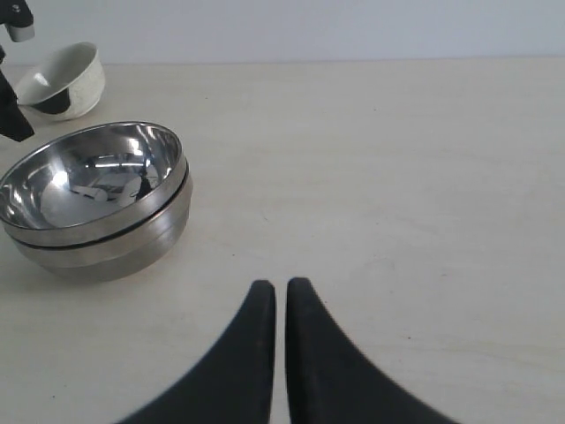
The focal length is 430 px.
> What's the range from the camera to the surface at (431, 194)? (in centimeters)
39.6 centimeters
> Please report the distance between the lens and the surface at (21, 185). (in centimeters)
34.4 centimeters
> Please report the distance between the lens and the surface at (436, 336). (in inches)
11.3 inches
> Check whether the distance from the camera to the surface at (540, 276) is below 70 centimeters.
yes
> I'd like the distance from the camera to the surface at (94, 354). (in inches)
11.8 inches
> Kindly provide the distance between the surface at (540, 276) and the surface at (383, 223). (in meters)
0.119 meters
